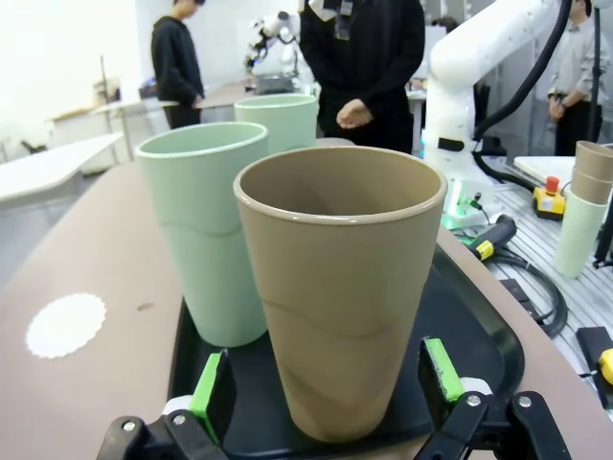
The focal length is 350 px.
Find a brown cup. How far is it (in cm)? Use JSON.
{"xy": [340, 287], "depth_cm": 11.6}
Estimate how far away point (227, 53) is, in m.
4.39
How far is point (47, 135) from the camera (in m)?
3.87
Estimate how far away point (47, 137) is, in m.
3.88
